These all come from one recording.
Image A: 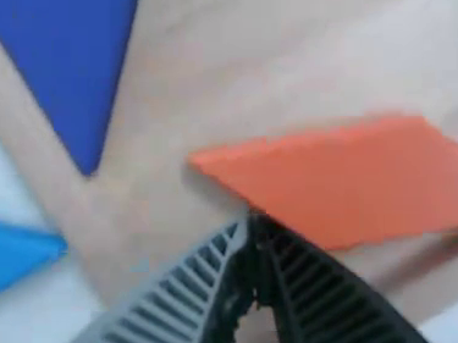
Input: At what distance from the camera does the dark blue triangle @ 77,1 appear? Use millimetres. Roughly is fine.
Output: 108 mm.
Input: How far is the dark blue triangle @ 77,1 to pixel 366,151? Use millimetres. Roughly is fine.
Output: 65 mm.
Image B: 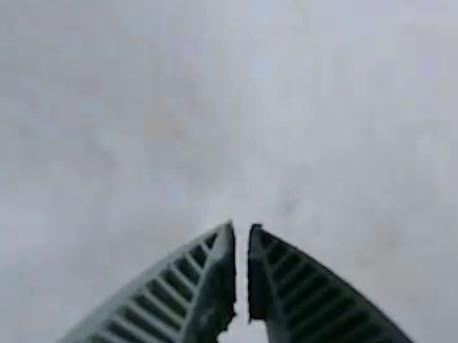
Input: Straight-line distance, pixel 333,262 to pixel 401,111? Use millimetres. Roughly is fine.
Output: 41 mm.
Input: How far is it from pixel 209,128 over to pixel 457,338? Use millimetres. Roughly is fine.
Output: 82 mm.
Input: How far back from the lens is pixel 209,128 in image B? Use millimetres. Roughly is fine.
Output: 144 mm.
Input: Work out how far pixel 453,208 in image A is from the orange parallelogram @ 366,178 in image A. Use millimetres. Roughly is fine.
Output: 20 mm.
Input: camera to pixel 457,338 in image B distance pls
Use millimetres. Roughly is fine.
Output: 148 mm.
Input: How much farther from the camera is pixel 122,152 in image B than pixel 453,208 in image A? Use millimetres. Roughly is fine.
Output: 31 mm.
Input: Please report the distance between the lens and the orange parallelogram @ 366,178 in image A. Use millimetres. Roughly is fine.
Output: 115 mm.
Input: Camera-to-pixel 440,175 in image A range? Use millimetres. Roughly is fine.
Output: 113 mm.
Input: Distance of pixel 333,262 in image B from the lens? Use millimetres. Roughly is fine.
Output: 148 mm.
